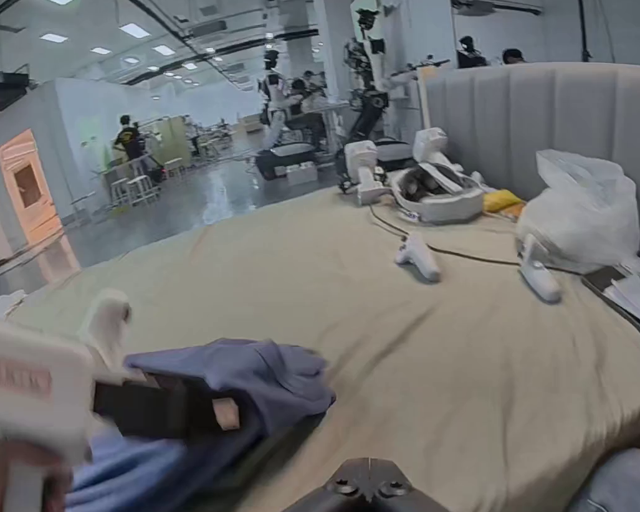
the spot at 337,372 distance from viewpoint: 43 centimetres.
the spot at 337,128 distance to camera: 434 centimetres.
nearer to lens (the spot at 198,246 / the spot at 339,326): The spot at 339,326.
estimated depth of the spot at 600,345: 35 centimetres.
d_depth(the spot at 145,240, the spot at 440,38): 99 centimetres.
